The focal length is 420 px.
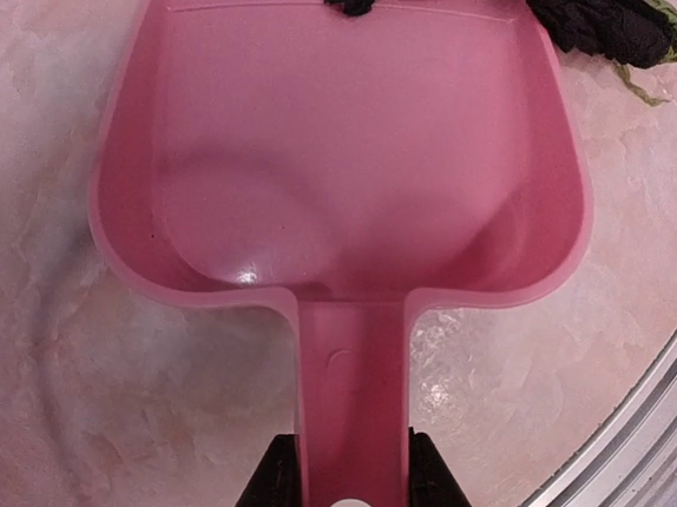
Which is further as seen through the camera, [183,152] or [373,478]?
[183,152]

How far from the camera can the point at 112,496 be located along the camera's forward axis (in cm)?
14.0

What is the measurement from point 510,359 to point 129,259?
13.2 cm

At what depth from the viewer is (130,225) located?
112mm

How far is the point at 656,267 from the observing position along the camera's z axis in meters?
0.15

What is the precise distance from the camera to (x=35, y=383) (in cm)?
13.6

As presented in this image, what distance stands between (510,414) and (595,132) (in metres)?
0.12

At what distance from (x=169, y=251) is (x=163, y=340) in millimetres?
33

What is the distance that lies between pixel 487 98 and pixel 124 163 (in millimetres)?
126

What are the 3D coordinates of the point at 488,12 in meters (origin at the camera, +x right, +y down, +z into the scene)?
(0.059, -0.094, 0.137)

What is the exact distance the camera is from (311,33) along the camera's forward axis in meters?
0.14

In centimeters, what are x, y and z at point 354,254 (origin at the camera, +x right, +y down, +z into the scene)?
(0.5, 0.0, 13.4)

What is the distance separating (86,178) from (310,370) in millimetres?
114

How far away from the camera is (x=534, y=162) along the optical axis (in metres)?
0.13

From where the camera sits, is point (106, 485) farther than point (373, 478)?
Yes

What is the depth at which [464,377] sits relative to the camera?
14.3 cm

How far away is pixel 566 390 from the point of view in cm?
14.6

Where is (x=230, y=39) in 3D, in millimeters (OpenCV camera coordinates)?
(-40, -78, 135)

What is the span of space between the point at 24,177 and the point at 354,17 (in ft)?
0.47

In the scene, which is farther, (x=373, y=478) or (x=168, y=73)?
(x=168, y=73)

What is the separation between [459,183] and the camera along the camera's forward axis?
0.450 feet
